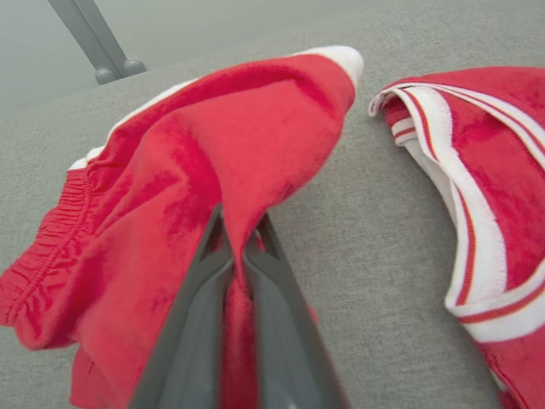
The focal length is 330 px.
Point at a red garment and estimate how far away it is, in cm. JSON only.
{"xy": [228, 141], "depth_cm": 10.1}
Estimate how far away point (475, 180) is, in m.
0.16
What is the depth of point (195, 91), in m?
0.13
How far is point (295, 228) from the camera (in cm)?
19.9
